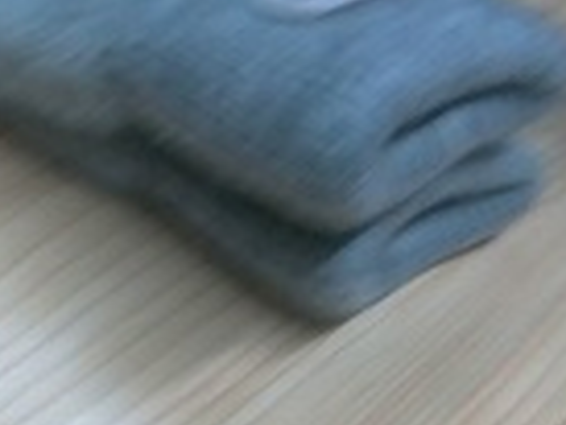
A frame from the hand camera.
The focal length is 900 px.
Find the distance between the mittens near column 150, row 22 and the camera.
8 in.
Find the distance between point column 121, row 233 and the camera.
8 in.
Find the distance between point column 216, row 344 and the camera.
7 in.
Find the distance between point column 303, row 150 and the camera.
7 in.
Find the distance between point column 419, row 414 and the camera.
7 in.
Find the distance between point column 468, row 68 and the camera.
7 in.
